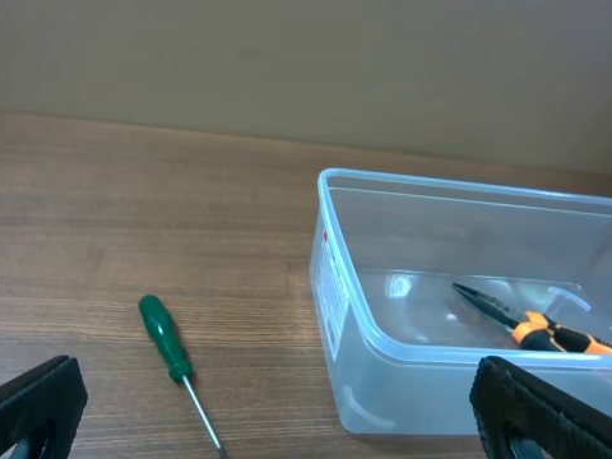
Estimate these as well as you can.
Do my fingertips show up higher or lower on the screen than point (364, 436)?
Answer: higher
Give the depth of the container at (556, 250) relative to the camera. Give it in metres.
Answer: 0.40 m
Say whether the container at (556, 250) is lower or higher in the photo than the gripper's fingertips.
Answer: higher
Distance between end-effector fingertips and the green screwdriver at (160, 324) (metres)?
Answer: 0.21 m
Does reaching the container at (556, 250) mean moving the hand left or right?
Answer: right
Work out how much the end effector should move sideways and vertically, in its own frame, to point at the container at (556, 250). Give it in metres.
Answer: 0.27 m to the right, then 0.12 m down
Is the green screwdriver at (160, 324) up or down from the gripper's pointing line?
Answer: down
